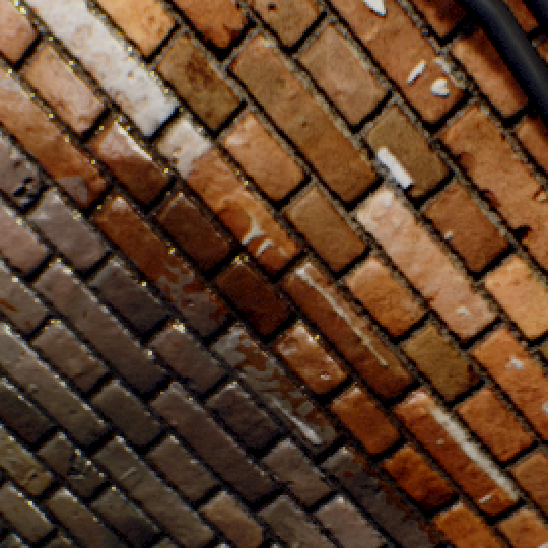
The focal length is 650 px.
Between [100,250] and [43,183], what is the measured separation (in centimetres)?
15

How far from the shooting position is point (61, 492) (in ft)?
4.62

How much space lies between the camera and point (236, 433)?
1.28 m

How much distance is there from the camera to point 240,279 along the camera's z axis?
122 cm

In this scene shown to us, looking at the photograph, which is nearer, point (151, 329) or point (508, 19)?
point (508, 19)

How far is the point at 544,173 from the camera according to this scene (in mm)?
1032

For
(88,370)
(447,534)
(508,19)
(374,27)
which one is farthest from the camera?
(88,370)

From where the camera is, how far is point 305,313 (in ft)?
3.94

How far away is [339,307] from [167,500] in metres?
0.56

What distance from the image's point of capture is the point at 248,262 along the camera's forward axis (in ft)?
3.98

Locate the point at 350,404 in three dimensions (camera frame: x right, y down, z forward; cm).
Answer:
(15, 25, 120)

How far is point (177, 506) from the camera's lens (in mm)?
1342

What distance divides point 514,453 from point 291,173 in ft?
2.12

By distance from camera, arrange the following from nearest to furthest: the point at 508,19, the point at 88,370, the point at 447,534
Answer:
the point at 508,19 → the point at 447,534 → the point at 88,370

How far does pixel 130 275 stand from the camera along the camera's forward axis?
1.28 meters

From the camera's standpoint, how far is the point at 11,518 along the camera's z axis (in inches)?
57.1

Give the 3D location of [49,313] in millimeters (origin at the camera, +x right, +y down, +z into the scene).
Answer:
(-428, 90, 1341)

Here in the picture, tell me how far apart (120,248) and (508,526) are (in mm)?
909

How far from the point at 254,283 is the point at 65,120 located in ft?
1.40

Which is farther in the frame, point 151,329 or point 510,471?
point 151,329

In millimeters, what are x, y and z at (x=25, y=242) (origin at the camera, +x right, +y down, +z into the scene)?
(-457, -43, 1328)

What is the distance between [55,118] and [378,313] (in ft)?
2.16

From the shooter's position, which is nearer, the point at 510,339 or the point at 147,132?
the point at 510,339
